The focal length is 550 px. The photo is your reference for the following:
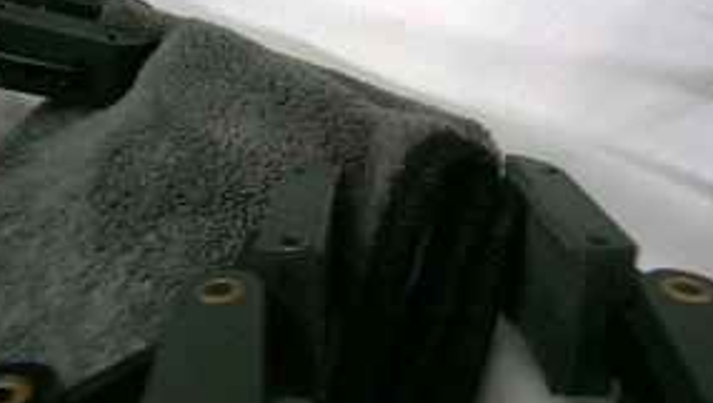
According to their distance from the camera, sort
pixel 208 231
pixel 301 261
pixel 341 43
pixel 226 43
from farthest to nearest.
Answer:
pixel 341 43 → pixel 226 43 → pixel 208 231 → pixel 301 261

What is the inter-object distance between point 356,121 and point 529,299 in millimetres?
42

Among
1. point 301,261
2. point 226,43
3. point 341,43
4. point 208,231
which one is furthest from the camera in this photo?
point 341,43

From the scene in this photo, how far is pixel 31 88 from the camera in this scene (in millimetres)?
149

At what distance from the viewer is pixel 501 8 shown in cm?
13.7

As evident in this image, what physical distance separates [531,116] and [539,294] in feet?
0.186

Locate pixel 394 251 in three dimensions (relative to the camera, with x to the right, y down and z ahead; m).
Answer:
(0.006, 0.007, 0.080)

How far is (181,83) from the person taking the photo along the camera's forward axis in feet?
0.422

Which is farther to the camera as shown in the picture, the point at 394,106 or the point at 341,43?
the point at 341,43

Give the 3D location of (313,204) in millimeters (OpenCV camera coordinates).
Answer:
(-6, 0, 80)

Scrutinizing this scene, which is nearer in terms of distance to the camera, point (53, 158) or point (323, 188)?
point (323, 188)

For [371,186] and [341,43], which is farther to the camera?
[341,43]

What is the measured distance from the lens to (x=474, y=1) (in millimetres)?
142

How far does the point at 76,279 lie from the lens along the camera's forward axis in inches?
4.24

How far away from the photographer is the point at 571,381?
0.072 meters

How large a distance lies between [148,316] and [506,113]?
8.6 cm

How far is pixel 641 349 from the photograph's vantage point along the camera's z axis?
6.1 cm

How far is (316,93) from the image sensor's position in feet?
0.350

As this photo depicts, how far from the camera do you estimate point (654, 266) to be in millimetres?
100

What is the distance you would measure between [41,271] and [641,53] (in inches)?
5.40

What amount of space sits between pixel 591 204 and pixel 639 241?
0.035 meters

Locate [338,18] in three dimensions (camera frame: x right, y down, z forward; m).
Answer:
(-0.005, -0.054, 0.158)

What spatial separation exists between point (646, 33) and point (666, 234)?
0.159ft
